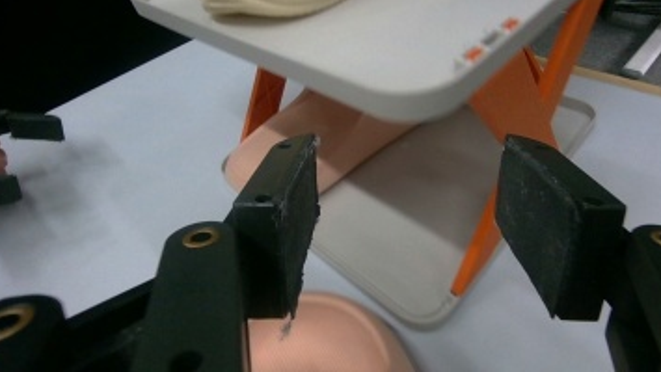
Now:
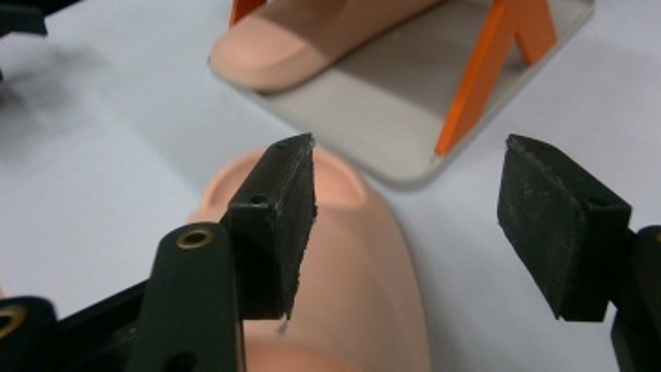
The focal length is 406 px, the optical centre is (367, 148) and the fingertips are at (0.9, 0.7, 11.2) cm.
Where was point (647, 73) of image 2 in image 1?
[649, 196]
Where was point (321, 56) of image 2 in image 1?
[333, 171]
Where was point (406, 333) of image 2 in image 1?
out of view
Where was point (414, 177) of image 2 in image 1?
[431, 319]
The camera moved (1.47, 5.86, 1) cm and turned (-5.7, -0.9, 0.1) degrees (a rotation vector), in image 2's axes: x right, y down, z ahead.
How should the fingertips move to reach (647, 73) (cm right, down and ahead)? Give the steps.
Same point in image 1: (649, 196)
Lens distortion: small
Corrected for the turn = (649, 196) rotated by (5.7, 0.9, -0.1) degrees = (657, 155)
Disparity in y = 155 − 73 = 82 px
Pixels from centre = 155 − 148 = 7 px
Depth = (focal length × move down − pixels from centre × move ahead) / disparity = (406 × 5.86 − 7 × 1) / 82 = (2379.16 − 7) / 82 = 2372.16 / 82 = 28.9 cm
Right of the camera ≈ 20.1 cm
Down from the camera ≈ -5.4 cm
From the fingertips = (right, down, depth) − fingertips = (20.1, -5.4, 28.9) − (0.9, 0.7, 11.2) = (19.2, -6.1, 17.7) cm
Between the fingers? no
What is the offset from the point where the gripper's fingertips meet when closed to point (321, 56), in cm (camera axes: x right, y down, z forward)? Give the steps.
Same point in image 1: (333, 171)
Lens distortion: small
Corrected for the turn = (333, 171) rotated by (5.7, 0.9, -0.1) degrees = (339, 131)
Disparity in y = 131 − 56 = 75 px
Pixels from centre = 131 − 148 = -17 px
Depth = (focal length × move down − pixels from centre × move ahead) / disparity = (406 × 5.86 − (-17) × 1) / 75 = (2379.16 − (-17)) / 75 = 2396.16 / 75 = 31.9 cm
Right of the camera = (x − centre x) × depth / focal length = (321 − 367) × 31.9 / 406 = -3.6 cm
Down from the camera = (y − centre y) × depth / focal length = (56 − 148) × 31.9 / 406 = -7.2 cm
From the fingertips = (right, down, depth) − fingertips = (-3.6, -7.2, 31.9) − (0.9, 0.7, 11.2) = (-4.5, -7.9, 20.7) cm
Between the fingers? no
